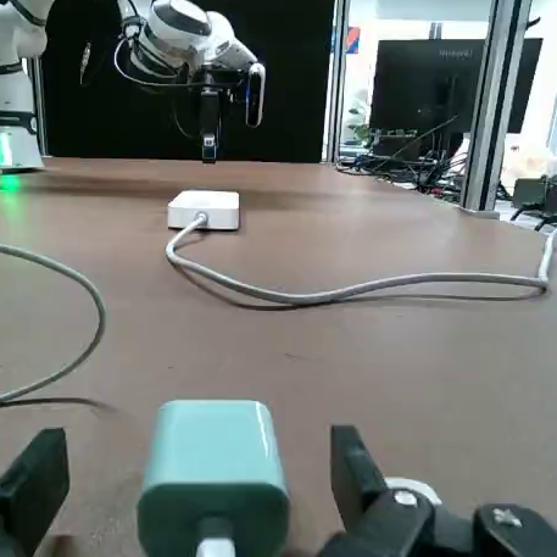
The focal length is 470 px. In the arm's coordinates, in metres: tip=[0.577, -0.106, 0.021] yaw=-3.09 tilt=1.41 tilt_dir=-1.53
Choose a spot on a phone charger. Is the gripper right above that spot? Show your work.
Phone charger: at (206, 460)
Going straight down, the gripper lands at: (202, 431)
Error right in the picture ≈ 0.002 m
Error up in the picture ≈ -0.018 m
Picture right, in the arm's axes = (cos(yaw), sin(yaw)) = (cos(-3.09), sin(-3.09)) = (-0.999, -0.052)
Picture up, in the arm's axes = (-sin(yaw), cos(yaw)) = (0.052, -0.999)
Move = error right × picture right + error up × picture up = 0.002 × (-0.999, -0.052) + (-0.018) × (0.052, -0.999) = (-0.003, 0.018) m
Target = tip + move = (0.577, -0.106) + (-0.003, 0.018) = (0.574, -0.088) m
Length of the move = √((-0.003)² + 0.018²) = 0.018 m
Lined up (within 0.02 m)? 0.018 < 0.02, so yes
